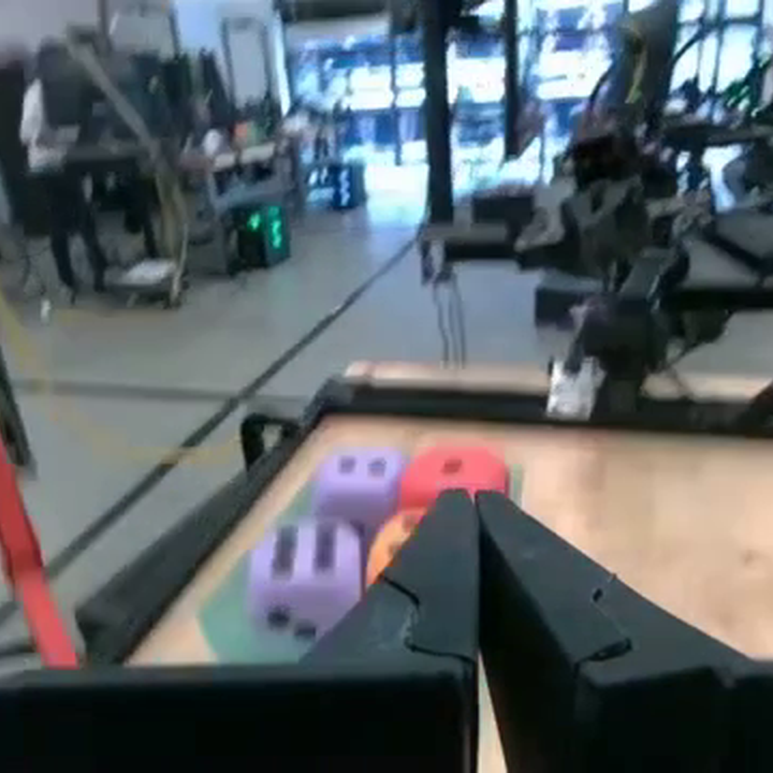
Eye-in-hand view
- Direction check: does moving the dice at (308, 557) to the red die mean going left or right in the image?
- right
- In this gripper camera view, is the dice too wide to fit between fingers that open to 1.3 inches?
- yes
